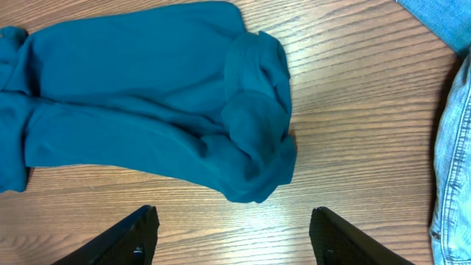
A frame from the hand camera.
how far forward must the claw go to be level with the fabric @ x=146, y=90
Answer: Around 27.3 centimetres to go.
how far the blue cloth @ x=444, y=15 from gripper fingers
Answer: roughly 32.4 centimetres
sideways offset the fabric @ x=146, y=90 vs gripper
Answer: Roughly 13.1 centimetres to the left for the fabric @ x=146, y=90.
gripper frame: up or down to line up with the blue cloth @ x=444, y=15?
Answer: For pointing at the blue cloth @ x=444, y=15, the required vertical shift in the gripper's frame is up.
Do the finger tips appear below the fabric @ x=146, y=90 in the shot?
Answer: Yes.
